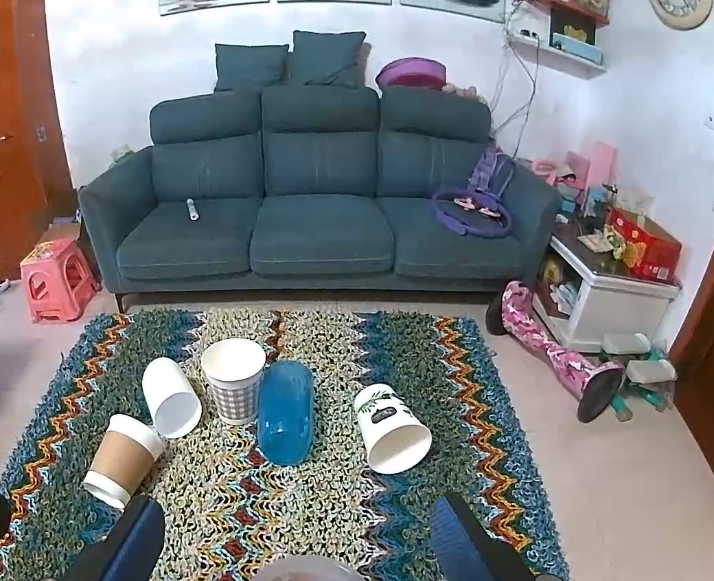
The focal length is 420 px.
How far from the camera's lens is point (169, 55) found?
1.874 meters

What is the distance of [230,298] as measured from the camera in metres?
1.706

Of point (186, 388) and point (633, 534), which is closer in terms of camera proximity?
point (186, 388)

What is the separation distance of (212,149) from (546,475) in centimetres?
198.4

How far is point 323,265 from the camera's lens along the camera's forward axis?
1623 mm

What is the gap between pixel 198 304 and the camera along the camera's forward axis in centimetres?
171.4

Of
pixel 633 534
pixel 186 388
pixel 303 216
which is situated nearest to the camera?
pixel 186 388

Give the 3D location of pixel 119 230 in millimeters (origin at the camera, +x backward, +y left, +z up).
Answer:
(-1609, 990, 302)

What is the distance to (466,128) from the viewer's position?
2028 millimetres

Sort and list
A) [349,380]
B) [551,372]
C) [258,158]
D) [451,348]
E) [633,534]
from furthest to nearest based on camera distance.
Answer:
[258,158], [551,372], [633,534], [451,348], [349,380]

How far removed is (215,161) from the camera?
195.3 cm

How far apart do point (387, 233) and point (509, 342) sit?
0.683 metres

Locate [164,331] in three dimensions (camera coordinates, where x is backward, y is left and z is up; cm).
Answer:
(-61.4, 29.9, -5.6)

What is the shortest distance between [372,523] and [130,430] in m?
0.264

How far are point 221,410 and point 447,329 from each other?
380mm

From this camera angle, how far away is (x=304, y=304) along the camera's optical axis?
169.1cm

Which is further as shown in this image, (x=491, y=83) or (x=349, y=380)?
(x=491, y=83)

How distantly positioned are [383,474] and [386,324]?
28.4cm

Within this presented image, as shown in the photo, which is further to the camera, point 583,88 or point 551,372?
point 583,88

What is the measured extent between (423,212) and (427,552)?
1.649 meters

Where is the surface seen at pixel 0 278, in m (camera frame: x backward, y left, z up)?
(-2.021, 2.238, 0.228)

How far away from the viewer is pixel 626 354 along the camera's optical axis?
1.536 meters

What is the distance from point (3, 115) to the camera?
156.8 centimetres
